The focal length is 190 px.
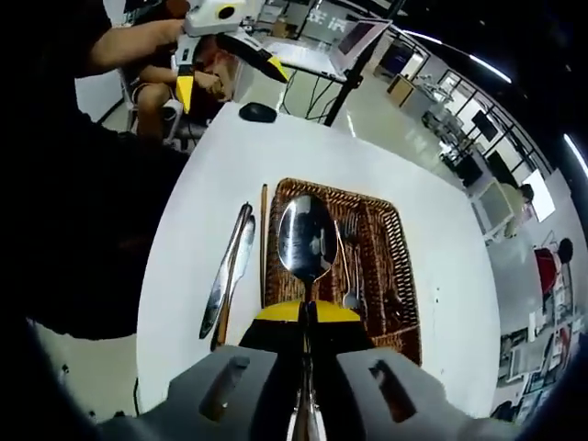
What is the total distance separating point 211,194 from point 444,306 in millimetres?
586

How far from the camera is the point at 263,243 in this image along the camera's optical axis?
0.984 ft

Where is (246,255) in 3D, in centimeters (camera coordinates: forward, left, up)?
(28.0, 8.7, -6.3)

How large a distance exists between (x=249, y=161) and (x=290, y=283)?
0.252m

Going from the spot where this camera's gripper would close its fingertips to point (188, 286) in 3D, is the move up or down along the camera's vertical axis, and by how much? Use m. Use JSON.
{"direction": "down", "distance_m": 0.046}

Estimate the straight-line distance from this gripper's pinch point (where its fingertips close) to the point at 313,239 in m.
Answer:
0.039

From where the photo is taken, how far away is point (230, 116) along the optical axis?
17.22 inches

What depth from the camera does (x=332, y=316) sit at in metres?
0.088

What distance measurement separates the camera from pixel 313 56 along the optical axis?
1.738ft

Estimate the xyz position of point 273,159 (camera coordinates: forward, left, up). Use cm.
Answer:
(40.2, 6.7, 11.7)

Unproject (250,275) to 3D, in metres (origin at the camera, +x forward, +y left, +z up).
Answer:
(0.267, 0.079, -0.089)

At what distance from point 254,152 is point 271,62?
20.9 cm

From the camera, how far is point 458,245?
51.2cm

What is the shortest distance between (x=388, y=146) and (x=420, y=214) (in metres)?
2.350

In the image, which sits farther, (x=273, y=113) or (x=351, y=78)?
(x=351, y=78)

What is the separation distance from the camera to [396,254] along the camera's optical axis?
0.349m

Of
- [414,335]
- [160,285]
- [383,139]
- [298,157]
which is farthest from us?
[383,139]

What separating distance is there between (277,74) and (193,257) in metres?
0.297

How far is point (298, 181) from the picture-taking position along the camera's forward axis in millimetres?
320

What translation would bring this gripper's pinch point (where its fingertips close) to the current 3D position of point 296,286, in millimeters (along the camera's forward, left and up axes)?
(148, 23, -52)

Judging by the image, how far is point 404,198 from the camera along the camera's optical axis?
50.2 cm

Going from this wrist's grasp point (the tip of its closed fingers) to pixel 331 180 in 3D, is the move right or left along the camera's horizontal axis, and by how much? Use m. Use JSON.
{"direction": "right", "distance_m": 0.049}

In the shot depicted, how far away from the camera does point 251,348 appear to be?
59 millimetres

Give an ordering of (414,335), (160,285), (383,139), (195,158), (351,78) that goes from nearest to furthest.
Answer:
(160,285)
(414,335)
(195,158)
(351,78)
(383,139)

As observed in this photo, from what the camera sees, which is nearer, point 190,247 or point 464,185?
point 190,247

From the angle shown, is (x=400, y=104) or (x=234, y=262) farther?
(x=400, y=104)

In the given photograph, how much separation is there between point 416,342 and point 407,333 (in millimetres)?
27
